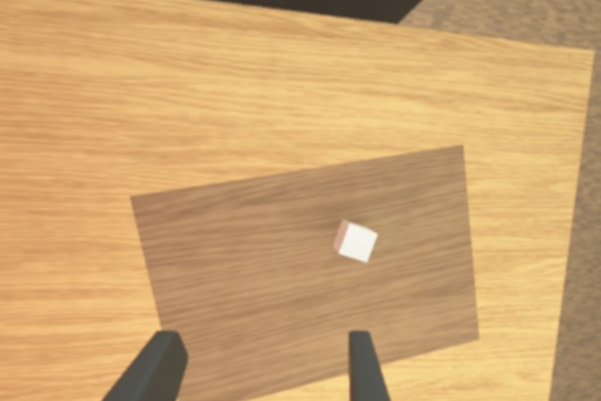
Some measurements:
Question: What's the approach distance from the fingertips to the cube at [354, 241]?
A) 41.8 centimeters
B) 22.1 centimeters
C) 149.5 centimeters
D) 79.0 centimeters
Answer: B) 22.1 centimeters

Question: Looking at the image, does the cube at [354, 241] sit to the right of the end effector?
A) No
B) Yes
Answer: B) Yes

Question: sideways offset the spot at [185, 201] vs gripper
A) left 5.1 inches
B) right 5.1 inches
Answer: A) left 5.1 inches

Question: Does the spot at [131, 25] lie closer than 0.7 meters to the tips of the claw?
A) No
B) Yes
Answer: B) Yes

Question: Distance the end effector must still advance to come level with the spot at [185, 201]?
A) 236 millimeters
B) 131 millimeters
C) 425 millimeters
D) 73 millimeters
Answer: A) 236 millimeters

